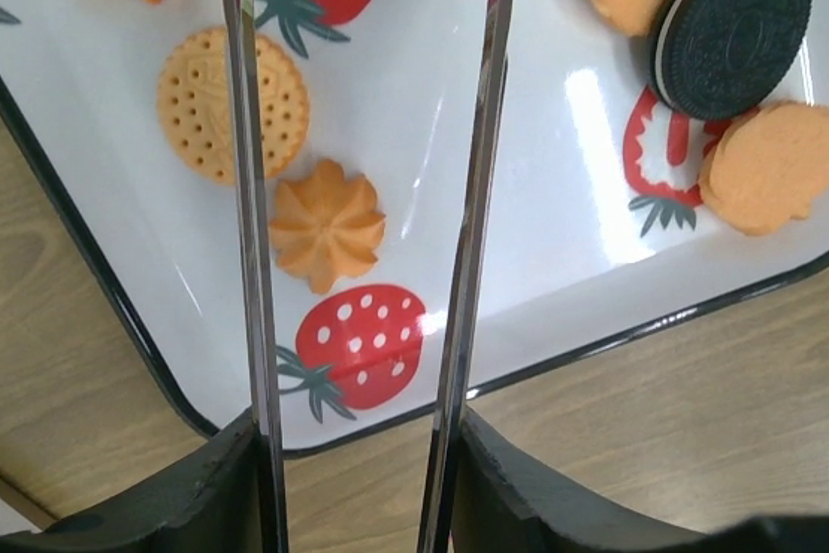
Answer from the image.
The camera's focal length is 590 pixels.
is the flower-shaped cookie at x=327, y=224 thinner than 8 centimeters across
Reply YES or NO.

YES

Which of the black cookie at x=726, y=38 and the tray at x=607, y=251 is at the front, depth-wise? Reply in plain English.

In the depth comparison of the black cookie at x=726, y=38 and the tray at x=607, y=251, the closer one is the black cookie.

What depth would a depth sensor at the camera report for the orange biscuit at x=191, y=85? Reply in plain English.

The z-distance from the camera to the orange biscuit at x=191, y=85 is 18.2 centimeters.

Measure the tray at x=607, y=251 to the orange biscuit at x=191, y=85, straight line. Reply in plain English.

As the crow flies, the tray at x=607, y=251 to the orange biscuit at x=191, y=85 is 15.2 centimeters.

